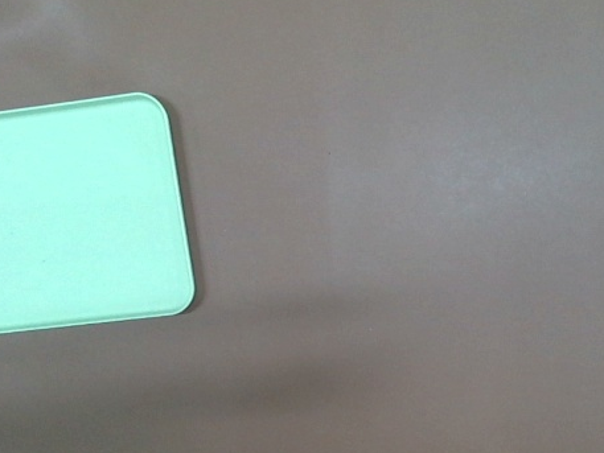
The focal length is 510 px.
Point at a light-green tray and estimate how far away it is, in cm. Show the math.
Location: (62, 215)
Edges: (45, 106), (69, 326)
Size in pixels = sqrt((69 - 45)^2 + (326 - 106)^2) = 221 px
True size: about 26.8 cm
Depth = focal length * true size / size in pixels = 510 * 26.8 / 221 = 61.8 cm
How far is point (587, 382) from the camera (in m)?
0.62
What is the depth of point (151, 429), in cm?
66.6
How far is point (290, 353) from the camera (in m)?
0.64
